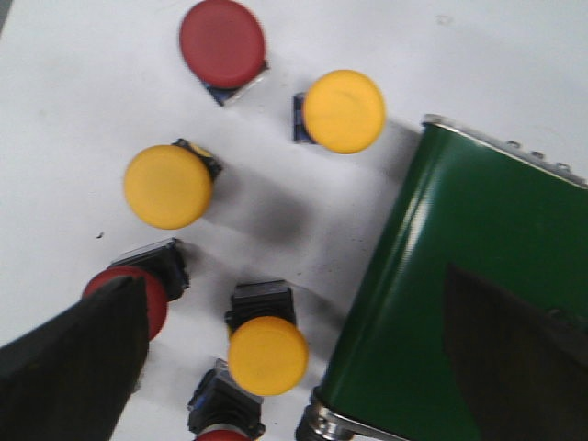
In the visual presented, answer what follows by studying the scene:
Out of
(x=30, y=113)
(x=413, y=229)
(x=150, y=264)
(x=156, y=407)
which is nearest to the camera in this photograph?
(x=413, y=229)

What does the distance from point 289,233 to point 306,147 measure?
0.06 meters

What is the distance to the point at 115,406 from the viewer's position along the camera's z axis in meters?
0.09

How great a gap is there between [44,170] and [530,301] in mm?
277

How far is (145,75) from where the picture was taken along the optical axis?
0.27m

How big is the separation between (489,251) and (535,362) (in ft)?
0.52

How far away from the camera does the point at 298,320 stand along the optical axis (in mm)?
291

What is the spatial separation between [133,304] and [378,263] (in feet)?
0.50

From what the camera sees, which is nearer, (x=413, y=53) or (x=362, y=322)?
(x=362, y=322)

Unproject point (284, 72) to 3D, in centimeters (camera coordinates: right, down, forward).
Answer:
(-0.6, -7.8, 27.5)

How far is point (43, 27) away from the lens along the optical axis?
26.1cm

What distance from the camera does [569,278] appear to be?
22.7cm

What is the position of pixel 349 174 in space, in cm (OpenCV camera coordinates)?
(3.5, -1.6, 28.5)

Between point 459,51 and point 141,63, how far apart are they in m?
0.20

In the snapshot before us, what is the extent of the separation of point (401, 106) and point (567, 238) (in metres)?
0.12

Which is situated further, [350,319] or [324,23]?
[324,23]

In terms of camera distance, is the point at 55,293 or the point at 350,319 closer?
the point at 350,319

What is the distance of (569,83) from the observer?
0.29m

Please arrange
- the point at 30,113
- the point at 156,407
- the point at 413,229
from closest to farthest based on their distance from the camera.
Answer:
the point at 413,229 → the point at 30,113 → the point at 156,407

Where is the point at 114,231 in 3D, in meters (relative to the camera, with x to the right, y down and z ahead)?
(-0.110, 0.019, 0.275)

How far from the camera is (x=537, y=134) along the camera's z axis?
0.29 metres

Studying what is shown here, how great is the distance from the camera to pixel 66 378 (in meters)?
0.07

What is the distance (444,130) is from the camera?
21.7 cm
